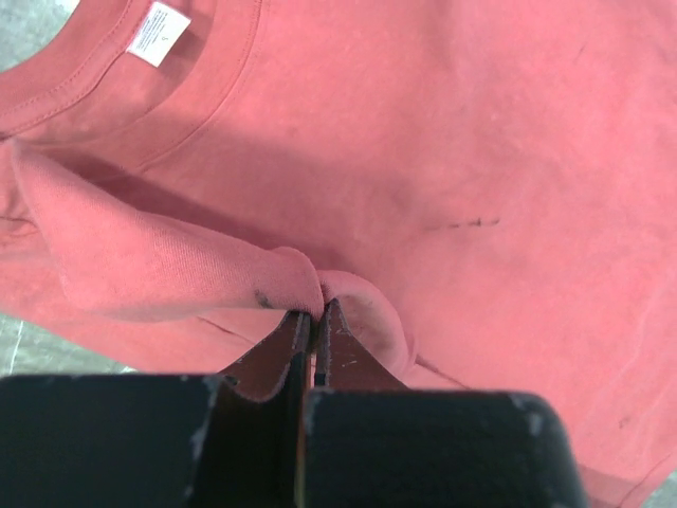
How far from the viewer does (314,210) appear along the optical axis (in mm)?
245

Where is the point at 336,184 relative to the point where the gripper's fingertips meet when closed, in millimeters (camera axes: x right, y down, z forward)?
(6, -60, 94)

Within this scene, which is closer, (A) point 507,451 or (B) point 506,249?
(A) point 507,451

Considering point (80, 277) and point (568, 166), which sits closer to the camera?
point (80, 277)

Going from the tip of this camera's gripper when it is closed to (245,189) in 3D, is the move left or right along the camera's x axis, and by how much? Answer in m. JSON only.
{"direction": "left", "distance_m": 0.045}

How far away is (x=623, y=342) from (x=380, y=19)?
321 millimetres

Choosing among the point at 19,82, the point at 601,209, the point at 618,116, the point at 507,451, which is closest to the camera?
the point at 507,451

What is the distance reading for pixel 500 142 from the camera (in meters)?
0.26

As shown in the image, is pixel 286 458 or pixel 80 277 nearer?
pixel 286 458

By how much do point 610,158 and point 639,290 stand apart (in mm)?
119

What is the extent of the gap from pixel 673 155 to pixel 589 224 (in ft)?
0.26

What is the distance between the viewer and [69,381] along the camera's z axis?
34 millimetres

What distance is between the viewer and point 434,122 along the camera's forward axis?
24.6 cm

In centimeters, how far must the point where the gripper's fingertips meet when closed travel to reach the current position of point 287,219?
10.4

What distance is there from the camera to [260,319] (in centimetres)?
24.8

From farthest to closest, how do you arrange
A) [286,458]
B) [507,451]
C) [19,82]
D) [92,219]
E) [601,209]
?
1. [601,209]
2. [19,82]
3. [92,219]
4. [286,458]
5. [507,451]

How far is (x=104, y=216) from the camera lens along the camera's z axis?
159mm

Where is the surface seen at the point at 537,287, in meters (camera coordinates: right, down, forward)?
(0.148, 0.023, 0.304)

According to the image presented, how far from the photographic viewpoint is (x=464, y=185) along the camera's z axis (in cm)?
26.4

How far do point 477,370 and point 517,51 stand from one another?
0.22 metres

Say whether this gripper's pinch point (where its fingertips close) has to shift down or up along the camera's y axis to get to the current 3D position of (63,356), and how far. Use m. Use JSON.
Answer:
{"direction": "down", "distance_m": 0.039}

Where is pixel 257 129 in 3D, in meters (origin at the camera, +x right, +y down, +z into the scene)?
(-0.043, -0.069, 0.223)

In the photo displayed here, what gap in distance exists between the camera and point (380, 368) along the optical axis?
84mm

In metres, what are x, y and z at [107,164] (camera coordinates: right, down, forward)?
(-0.118, -0.047, 0.211)

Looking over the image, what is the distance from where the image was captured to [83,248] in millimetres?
163

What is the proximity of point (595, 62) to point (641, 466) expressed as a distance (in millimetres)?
387

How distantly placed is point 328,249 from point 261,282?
0.12 meters
